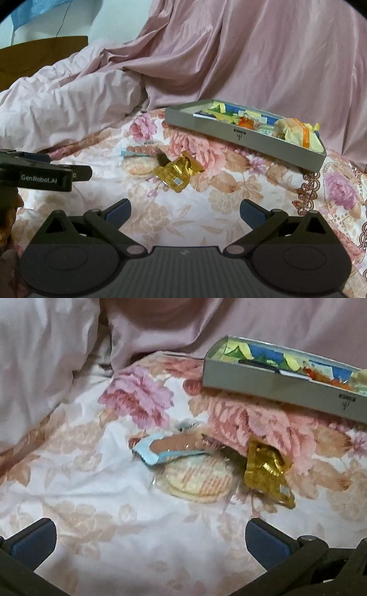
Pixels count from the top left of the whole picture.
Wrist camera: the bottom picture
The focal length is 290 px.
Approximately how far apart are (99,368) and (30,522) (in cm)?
33.1

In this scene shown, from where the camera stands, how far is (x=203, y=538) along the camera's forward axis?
0.23 m

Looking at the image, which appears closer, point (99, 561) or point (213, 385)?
point (99, 561)

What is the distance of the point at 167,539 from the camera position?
22.1 centimetres

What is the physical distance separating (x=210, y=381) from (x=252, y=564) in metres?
0.22

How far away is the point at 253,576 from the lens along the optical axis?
205 millimetres

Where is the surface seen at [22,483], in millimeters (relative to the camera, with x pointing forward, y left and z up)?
(243, 149, -34)

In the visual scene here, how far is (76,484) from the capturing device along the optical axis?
26.8cm

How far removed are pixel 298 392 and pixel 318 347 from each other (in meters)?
0.35

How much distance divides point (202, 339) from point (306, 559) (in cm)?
55.7

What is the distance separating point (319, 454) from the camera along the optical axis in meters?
0.35

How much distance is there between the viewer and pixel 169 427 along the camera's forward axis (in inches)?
14.69

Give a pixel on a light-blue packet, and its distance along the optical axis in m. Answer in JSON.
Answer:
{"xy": [171, 449], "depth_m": 0.296}

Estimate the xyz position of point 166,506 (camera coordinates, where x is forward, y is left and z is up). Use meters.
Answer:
(0.257, 0.014, -0.053)

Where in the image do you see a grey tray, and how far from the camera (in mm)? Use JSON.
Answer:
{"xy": [316, 394], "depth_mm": 316}

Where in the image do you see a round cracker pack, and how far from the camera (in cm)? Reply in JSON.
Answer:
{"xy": [197, 480], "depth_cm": 27.3}

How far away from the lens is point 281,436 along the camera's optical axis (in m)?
0.36

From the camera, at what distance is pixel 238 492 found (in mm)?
289

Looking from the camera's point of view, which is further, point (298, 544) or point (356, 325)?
point (356, 325)

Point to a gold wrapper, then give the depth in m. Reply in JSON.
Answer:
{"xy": [267, 472], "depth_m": 0.293}

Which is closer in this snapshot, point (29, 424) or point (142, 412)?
point (29, 424)
